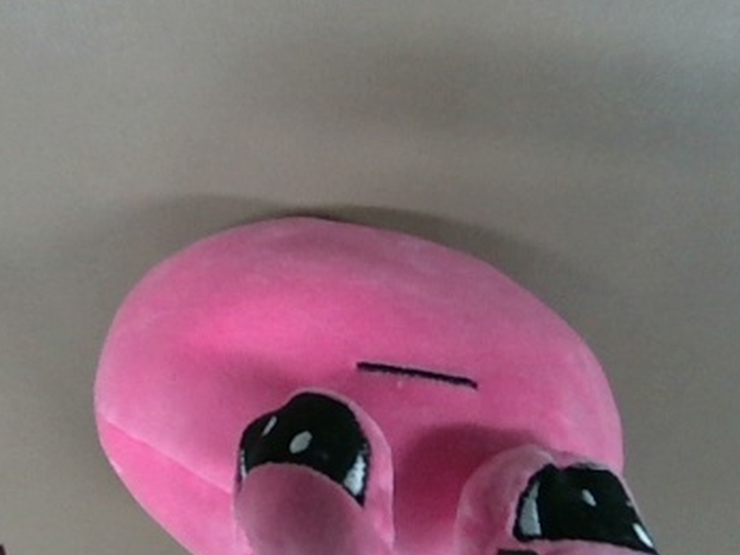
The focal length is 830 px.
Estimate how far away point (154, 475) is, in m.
0.271
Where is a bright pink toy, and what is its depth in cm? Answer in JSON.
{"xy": [341, 405], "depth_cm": 21.7}
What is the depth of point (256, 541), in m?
0.199
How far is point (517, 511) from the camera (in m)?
0.203
